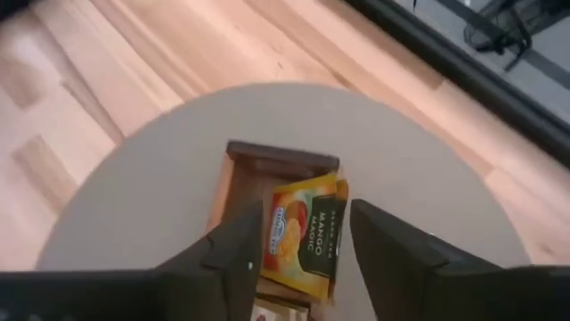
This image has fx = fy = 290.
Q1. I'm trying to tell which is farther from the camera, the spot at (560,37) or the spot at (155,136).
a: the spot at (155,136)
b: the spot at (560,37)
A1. b

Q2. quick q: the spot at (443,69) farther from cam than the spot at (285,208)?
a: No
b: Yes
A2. b

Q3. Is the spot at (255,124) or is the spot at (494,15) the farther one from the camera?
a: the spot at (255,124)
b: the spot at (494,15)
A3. b

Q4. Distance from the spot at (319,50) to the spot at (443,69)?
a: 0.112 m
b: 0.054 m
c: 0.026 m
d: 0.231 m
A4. a

